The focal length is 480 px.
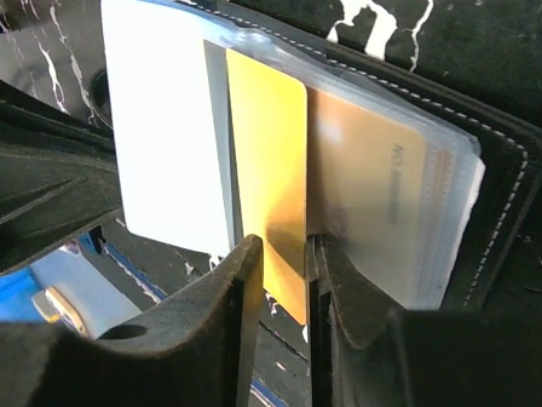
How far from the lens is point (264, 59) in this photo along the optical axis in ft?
0.414

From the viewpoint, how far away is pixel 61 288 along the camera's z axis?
654mm

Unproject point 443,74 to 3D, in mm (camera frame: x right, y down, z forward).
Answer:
(38, -29, 102)

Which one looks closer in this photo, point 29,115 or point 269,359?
point 29,115

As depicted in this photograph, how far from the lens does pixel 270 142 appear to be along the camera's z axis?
0.448ft

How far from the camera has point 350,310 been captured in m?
0.085

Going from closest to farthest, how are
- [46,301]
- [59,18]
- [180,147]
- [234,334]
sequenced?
1. [234,334]
2. [180,147]
3. [59,18]
4. [46,301]

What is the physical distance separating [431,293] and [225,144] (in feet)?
0.263

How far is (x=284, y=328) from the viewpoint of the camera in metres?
0.226

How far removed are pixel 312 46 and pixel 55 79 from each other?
7.97 inches

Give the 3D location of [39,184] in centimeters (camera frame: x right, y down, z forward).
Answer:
(-8.8, -0.7, 18.8)

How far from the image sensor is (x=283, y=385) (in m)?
0.271

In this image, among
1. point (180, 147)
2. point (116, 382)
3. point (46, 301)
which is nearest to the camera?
point (116, 382)

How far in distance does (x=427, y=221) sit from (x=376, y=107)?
0.099 ft

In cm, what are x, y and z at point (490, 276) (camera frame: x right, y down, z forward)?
(5.7, 1.9, 11.9)

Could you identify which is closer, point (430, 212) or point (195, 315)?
point (195, 315)

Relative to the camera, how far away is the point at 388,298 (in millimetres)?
91

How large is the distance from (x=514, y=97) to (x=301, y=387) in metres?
0.203

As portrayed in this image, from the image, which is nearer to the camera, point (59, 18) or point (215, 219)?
point (215, 219)

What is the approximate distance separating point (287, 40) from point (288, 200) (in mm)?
45

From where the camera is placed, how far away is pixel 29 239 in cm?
20.0

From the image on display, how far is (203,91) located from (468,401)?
0.136 meters

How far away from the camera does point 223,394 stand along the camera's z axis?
81 millimetres
